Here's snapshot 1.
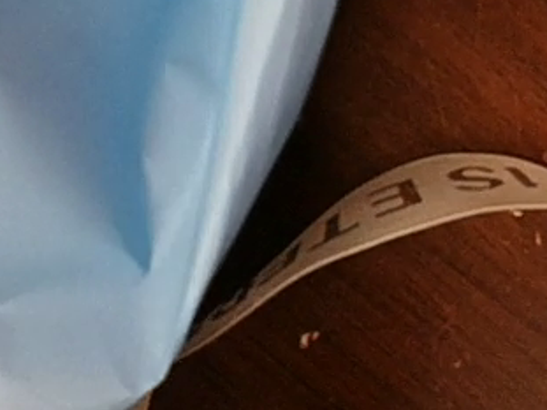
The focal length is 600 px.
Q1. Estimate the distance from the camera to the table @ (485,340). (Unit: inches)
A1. 4

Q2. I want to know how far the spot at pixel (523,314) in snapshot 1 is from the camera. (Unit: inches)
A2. 4

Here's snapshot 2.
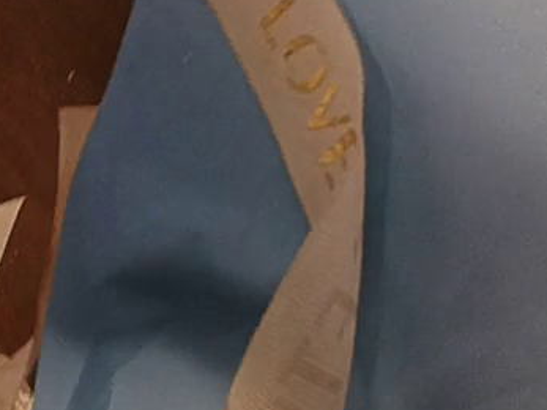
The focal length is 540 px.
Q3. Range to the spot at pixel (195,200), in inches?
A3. 5

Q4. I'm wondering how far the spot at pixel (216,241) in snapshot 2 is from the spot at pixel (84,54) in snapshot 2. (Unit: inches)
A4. 6

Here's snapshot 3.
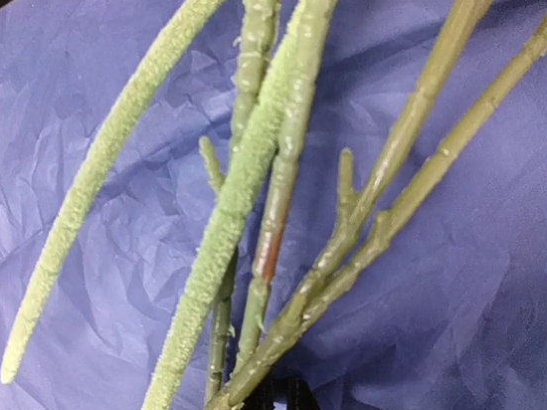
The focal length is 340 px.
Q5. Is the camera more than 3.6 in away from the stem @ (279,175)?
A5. No.

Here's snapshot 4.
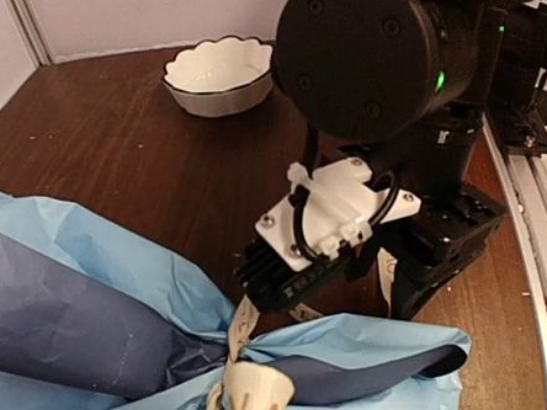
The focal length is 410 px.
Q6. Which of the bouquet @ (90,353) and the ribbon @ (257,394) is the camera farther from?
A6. bouquet

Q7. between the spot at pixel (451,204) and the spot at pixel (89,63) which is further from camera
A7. spot at pixel (89,63)

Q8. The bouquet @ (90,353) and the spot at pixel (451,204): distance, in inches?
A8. 8

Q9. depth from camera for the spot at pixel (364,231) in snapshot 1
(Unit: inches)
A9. 3

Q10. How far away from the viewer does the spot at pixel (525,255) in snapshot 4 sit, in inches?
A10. 12

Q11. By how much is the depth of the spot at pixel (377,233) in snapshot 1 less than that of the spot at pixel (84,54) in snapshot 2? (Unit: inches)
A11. 6

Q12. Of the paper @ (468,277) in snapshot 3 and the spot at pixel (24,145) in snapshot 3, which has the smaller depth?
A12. paper @ (468,277) in snapshot 3

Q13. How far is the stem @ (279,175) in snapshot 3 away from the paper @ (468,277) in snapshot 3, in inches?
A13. 2

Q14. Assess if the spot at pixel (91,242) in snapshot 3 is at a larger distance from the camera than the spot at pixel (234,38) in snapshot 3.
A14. Yes.

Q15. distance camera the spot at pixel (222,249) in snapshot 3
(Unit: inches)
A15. 3

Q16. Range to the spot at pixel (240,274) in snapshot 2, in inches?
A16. 5

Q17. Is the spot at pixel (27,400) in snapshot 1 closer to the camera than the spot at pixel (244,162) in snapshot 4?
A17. Yes.

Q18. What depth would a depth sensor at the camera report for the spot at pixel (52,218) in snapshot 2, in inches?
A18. 9

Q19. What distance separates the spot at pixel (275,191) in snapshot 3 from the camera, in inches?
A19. 3

